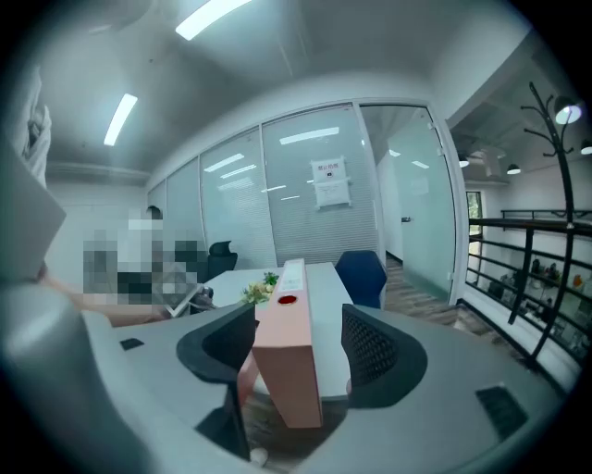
- Which lies at the greater depth: point column 347, row 315 or point column 380, row 153?
- point column 380, row 153
- Of point column 296, row 214 and point column 215, row 214, which is a longer way from the camera?
- point column 215, row 214
- Please identify which of point column 264, row 208 and point column 344, row 193 is nearest the camera.
- point column 344, row 193
- Where along the depth axis is point column 246, row 224, counting from the camera?
- approximately 1.62 meters
- what is distance between point column 264, row 208 and point column 347, row 315
- approximately 1.55 meters
